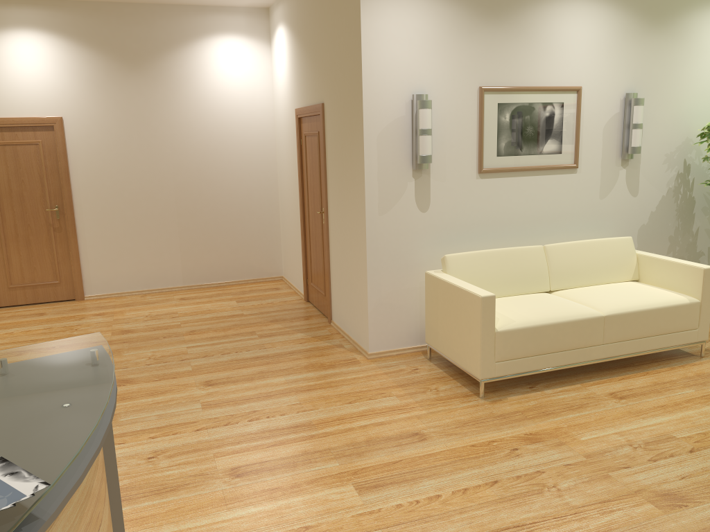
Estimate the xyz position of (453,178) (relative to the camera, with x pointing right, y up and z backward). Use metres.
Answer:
(0.81, 0.72, -5.06)

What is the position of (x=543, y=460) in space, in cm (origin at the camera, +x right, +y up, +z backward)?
(106, -109, -345)

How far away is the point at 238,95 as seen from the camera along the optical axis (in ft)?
24.5

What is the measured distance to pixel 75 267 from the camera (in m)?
7.19

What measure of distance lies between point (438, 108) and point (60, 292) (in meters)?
4.97

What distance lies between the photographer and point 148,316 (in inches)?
258

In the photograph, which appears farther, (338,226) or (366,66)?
(338,226)

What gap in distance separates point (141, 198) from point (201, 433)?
4188 mm

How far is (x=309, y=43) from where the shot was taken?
232 inches

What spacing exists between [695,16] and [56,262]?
7.08 metres

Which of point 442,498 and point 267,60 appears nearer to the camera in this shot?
point 442,498

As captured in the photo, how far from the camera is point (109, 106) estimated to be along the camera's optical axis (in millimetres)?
7006

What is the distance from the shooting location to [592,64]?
5.30m

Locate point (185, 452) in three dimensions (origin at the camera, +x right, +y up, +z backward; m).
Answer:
(-1.01, -1.11, -3.66)

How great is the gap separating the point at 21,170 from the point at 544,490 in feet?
20.9

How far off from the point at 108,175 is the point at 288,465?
16.2ft

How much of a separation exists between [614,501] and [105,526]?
239 cm

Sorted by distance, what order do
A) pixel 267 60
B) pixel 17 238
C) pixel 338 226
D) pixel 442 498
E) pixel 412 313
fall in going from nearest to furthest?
1. pixel 442 498
2. pixel 412 313
3. pixel 338 226
4. pixel 17 238
5. pixel 267 60

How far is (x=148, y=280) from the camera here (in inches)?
296

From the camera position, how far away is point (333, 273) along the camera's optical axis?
587 cm

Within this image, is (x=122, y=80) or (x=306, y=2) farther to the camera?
(x=122, y=80)

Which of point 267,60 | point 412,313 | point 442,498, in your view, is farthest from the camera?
point 267,60

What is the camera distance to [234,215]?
25.3ft
